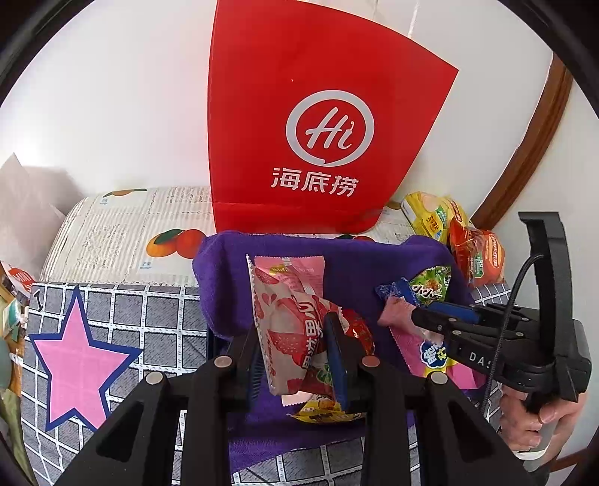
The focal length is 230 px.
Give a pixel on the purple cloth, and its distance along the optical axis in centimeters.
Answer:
(231, 270), 23.9 centimeters

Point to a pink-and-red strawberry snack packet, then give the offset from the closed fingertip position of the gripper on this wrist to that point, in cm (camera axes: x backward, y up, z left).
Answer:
(288,320), offset (2.7, 0.6, 0.3)

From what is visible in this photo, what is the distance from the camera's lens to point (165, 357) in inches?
7.21

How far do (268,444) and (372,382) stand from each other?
0.417ft

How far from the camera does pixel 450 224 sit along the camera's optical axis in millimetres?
332

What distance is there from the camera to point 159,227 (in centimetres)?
27.6

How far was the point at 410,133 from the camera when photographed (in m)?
0.193

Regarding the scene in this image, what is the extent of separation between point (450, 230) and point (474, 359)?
0.987ft

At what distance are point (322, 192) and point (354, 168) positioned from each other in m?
0.047

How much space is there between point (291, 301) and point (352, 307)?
16.3 centimetres

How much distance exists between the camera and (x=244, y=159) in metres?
0.207

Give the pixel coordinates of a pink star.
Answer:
(82, 354)

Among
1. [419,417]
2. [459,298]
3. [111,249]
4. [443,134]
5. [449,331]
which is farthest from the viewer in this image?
[443,134]

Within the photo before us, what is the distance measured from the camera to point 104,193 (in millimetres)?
285

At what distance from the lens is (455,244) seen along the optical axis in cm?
31.7

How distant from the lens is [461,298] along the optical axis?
0.264m

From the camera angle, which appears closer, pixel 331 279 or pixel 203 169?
pixel 331 279

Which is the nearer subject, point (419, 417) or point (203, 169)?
point (419, 417)

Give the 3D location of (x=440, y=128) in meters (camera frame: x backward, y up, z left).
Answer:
(-0.307, 0.240, -0.266)

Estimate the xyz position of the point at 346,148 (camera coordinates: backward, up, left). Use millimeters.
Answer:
(-205, 110, -51)
